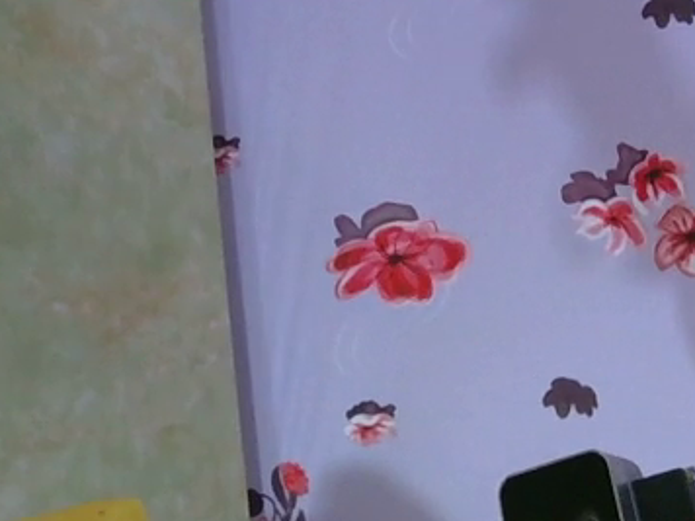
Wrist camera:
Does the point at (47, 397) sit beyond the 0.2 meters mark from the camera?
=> Yes.
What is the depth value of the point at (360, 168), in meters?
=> Roughly 0.664 meters from the viewpoint.
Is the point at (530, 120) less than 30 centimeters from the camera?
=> No.
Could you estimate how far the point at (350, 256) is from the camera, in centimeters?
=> Roughly 66.1 centimeters from the viewpoint.
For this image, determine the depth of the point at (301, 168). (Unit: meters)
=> Looks like 0.679 meters.
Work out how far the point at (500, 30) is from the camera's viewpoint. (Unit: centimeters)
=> Depth: 63.5 centimeters.
